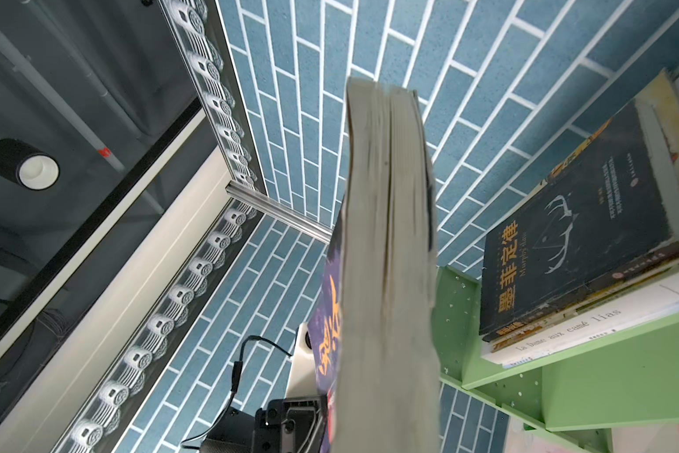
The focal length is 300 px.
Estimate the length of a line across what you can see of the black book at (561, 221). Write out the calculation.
True size ≈ 20.6 cm
Edges: (484, 257), (673, 170)
Apparent size = √((673 - 484)² + (257 - 170)²) = 208 px
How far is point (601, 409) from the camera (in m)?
0.396
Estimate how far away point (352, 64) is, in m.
0.407
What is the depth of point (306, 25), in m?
0.384
